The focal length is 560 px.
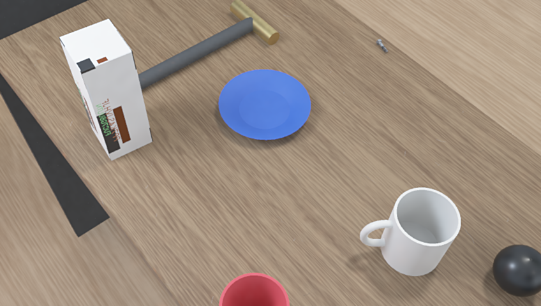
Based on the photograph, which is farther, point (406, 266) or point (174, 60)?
point (174, 60)

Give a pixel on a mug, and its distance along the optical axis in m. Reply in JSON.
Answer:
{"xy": [422, 224], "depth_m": 0.791}

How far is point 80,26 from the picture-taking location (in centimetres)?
100.9

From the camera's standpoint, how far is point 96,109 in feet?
2.46

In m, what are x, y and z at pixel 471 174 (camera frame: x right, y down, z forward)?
(0.304, 0.032, 0.851)

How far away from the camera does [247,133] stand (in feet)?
2.82

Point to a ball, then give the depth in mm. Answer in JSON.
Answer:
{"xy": [518, 270], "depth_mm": 696}

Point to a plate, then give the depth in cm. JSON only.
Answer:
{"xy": [264, 104], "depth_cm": 91.1}

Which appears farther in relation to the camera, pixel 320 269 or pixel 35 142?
pixel 35 142

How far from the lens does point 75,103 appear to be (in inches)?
35.63

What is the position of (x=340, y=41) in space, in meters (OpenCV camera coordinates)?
(0.125, -0.199, 1.008)

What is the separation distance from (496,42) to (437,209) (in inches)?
59.38

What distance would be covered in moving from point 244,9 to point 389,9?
1.26 meters

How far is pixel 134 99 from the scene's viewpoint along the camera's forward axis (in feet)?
2.54

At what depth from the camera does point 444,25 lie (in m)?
2.09

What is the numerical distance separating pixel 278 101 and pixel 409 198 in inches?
11.18

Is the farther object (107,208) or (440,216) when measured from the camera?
(107,208)

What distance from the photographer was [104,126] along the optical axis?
0.78m

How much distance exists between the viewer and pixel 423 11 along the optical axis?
6.995 ft

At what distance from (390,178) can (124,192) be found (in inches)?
15.40

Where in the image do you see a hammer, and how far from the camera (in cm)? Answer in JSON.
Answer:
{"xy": [212, 44], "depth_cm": 96.2}
